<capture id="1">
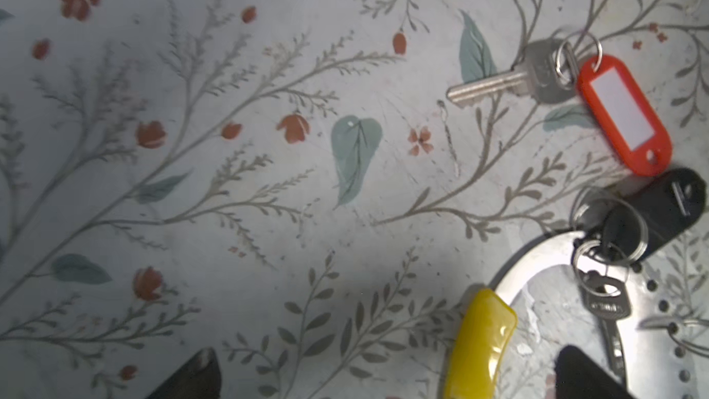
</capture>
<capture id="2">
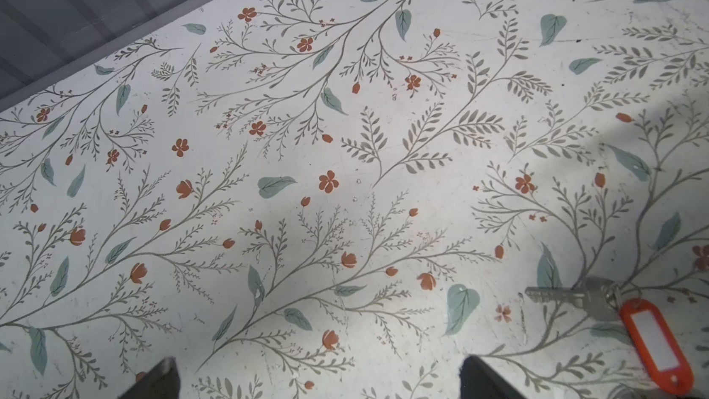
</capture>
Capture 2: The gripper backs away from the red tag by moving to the left.
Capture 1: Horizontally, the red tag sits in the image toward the right.
